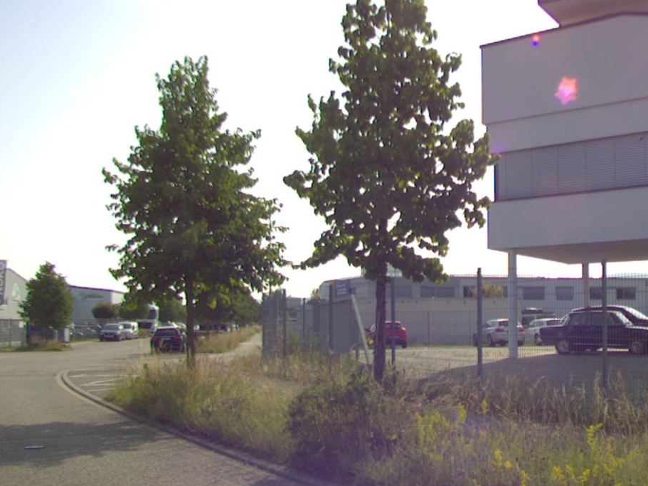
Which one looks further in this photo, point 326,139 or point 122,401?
point 122,401

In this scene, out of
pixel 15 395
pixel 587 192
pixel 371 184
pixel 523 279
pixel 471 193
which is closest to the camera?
pixel 371 184

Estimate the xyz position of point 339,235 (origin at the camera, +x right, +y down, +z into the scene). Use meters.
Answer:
(0.19, -0.07, 7.79)

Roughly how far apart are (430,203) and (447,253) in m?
0.60

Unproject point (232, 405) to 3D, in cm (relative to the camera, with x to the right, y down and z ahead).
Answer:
(-118, 209, 957)

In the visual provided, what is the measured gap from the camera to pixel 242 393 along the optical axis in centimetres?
975

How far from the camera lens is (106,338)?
232 feet

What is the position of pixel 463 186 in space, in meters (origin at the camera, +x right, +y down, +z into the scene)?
(1.48, -0.59, 7.46)

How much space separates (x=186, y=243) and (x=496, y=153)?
5462 mm

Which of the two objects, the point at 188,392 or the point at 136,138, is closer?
the point at 188,392

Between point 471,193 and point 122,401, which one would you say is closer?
point 471,193

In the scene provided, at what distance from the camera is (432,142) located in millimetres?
7670

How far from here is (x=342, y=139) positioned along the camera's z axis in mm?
7271

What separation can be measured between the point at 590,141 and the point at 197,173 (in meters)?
13.4

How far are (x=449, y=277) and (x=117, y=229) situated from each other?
7824mm

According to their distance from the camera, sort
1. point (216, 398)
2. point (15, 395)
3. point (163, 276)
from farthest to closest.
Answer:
point (15, 395), point (163, 276), point (216, 398)

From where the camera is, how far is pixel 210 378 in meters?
11.5

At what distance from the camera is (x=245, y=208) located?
12.8m

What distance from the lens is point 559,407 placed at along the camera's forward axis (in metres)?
9.47

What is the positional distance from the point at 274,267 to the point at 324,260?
471cm

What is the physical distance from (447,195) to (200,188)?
609cm

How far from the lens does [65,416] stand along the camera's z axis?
12059 millimetres

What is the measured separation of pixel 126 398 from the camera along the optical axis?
13027 millimetres
